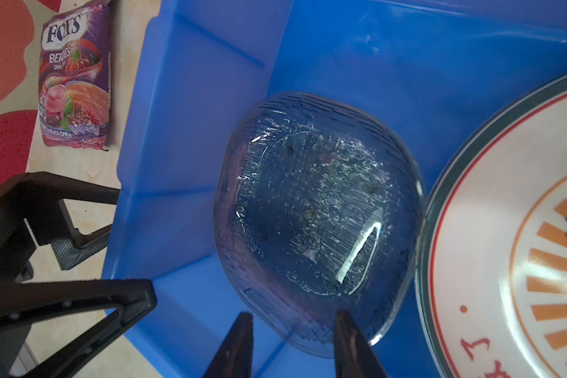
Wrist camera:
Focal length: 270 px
Robot, is the round white sunburst plate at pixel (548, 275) under 28cm from your finger tips?
[1] No
[2] Yes
[2] Yes
State the lateral offset of the blue plastic bin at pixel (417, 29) with respect to the gripper tips.
[1] 8.1cm to the right
[2] 8.1cm to the left
[1] 8.1cm to the right
How far is the blue plastic bin beyond where the jaws currently end, along the gripper axis?
[1] 21.9cm
[2] 63.1cm
[3] 37.2cm
[4] 12.9cm
[4] 12.9cm
Measure how far the blue plastic bin sits above or below the gripper's centerline in the wrist view.
[1] 8.3cm down
[2] 8.3cm up
[2] 8.3cm up
